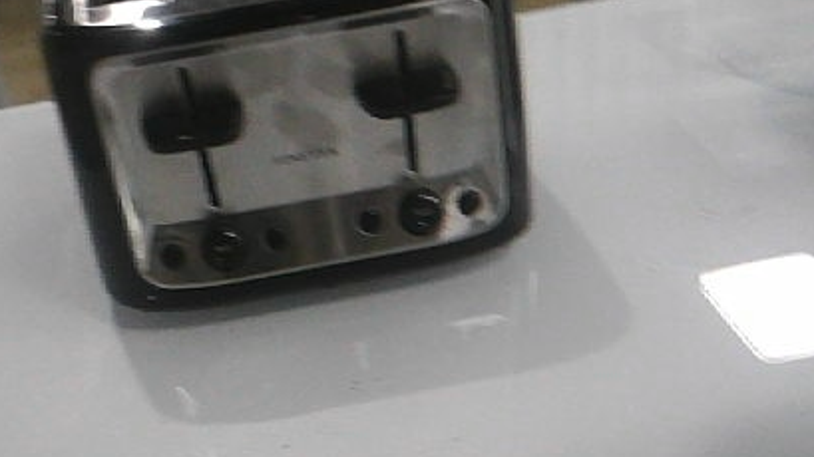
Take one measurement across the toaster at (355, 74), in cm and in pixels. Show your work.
Real span: about 24.3 cm
Edges: (65, 130), (514, 44)
Span in pixels = sqrt((514 - 65)^2 + (130 - 44)^2) = 457 px
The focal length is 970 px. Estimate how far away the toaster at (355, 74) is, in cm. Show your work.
Distance = focal length * real span / span in pixels = 970 * 24.3 / 457 = 51.6 cm
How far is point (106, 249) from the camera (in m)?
0.558
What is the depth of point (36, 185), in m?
0.765
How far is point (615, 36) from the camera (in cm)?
86.8
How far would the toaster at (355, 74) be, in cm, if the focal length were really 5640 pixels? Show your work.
Distance = focal length * real span / span in pixels = 5640 * 24.3 / 457 = 299.9 cm
